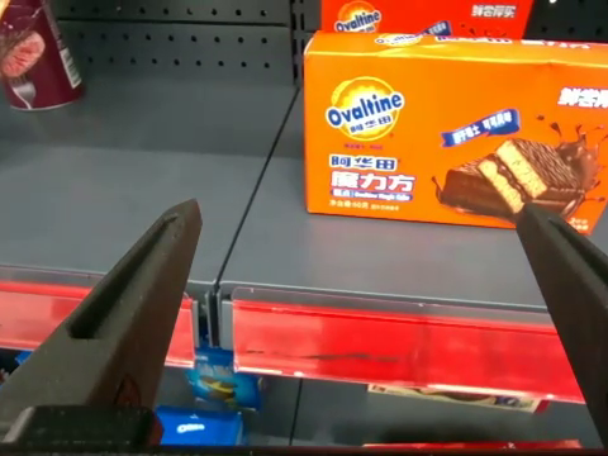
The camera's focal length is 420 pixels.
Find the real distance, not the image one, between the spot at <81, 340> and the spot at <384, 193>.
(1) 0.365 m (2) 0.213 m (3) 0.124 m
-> 2
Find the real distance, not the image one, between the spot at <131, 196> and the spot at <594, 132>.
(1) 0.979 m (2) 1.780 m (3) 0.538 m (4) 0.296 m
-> 4
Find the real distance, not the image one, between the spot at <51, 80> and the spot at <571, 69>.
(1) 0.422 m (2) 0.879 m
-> 1
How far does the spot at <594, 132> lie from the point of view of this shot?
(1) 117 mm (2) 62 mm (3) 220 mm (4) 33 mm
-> 3
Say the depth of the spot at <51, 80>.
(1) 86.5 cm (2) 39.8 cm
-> 2
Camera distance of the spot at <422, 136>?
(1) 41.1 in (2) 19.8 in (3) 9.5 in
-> 3
